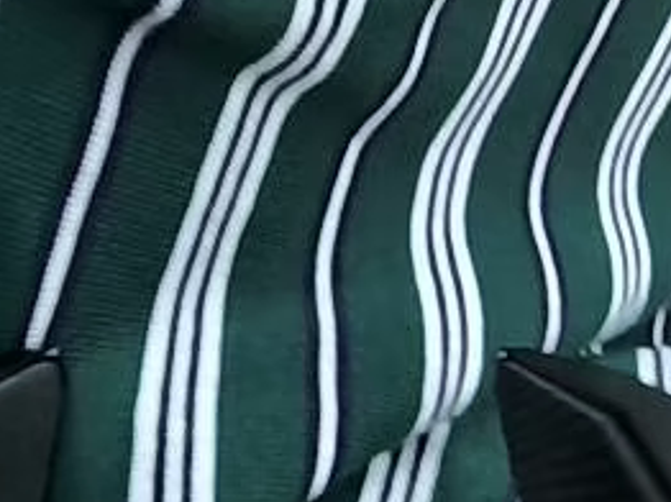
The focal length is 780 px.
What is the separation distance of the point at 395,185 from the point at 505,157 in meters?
0.03

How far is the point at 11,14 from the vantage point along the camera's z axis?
0.08 metres

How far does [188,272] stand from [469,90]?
0.06m

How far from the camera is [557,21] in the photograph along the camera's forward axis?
0.14 m

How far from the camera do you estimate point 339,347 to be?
0.383 ft

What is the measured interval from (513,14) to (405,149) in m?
0.03

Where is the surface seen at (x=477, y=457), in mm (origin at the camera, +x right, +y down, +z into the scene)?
(24, 34, 130)

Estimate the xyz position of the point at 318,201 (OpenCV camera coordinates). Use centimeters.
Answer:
(-0.3, -0.7, 11.8)

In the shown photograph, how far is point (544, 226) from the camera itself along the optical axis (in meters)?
0.15

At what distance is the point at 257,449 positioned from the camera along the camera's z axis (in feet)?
0.35

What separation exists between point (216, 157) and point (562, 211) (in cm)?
8.1

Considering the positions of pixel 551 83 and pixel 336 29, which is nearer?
pixel 336 29

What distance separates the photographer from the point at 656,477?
0.07m

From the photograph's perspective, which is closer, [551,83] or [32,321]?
[32,321]

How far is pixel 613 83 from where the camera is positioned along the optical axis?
15.7 cm

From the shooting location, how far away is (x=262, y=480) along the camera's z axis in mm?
106

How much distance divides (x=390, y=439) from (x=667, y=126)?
0.10 m

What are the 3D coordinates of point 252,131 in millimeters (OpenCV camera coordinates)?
(-11, -16, 106)

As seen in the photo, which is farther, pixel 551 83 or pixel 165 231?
pixel 551 83

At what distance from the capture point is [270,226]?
112mm
